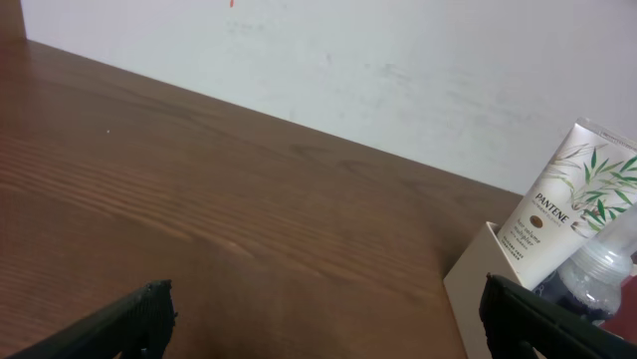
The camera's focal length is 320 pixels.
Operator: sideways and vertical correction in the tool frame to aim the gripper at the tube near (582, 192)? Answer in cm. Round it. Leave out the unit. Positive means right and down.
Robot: (20, 4)
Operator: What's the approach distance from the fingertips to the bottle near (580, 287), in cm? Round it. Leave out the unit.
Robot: 13
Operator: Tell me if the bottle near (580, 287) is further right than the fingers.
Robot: yes
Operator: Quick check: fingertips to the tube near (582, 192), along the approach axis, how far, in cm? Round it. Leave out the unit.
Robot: 15
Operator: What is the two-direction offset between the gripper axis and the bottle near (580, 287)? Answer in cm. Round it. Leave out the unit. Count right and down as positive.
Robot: (21, 12)
